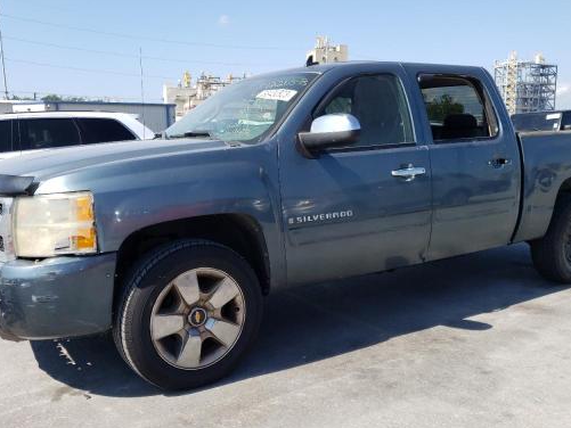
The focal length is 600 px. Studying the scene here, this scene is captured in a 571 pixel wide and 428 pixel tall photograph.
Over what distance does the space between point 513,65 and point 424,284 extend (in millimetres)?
60471

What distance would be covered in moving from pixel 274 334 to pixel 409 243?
3.86 feet

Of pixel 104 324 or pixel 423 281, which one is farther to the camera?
pixel 423 281

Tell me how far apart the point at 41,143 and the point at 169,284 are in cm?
605

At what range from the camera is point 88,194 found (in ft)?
9.86

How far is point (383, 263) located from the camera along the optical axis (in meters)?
4.13

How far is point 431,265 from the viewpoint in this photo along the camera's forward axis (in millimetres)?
6259

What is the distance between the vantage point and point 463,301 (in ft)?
16.6

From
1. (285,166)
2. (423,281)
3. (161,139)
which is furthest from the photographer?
(423,281)

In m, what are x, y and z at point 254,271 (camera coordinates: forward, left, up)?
(3.69, 0.19, -0.36)

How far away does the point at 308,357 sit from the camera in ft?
12.7

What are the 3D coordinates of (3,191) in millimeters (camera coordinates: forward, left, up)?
(3126, 1467, 115)

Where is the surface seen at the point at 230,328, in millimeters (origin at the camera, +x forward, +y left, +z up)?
(3463, 318, -667)

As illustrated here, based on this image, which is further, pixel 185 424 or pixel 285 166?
pixel 285 166

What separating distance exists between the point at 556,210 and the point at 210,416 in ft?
12.3

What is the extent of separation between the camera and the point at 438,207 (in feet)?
14.0

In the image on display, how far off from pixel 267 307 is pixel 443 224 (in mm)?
1614

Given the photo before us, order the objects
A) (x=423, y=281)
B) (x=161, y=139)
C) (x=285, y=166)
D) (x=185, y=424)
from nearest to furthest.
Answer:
(x=185, y=424) → (x=285, y=166) → (x=161, y=139) → (x=423, y=281)

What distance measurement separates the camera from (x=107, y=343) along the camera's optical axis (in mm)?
4193

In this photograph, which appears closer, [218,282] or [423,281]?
[218,282]

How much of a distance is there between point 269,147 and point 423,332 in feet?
5.90

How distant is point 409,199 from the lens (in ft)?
13.5

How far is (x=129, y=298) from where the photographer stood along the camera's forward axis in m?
3.15
